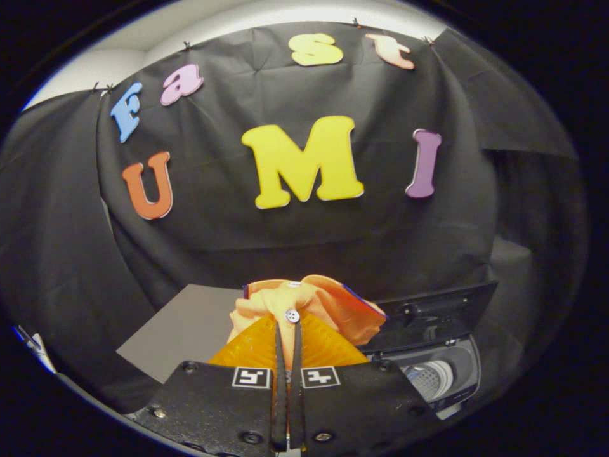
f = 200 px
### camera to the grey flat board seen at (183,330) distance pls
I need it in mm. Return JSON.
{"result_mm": 256}

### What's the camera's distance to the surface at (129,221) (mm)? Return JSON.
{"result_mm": 673}

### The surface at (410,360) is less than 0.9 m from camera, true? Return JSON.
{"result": true}

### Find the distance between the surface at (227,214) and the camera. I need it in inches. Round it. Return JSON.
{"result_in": 27}

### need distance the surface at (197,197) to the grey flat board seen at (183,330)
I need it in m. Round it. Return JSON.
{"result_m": 0.55}

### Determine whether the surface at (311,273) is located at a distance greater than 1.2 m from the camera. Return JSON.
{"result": false}

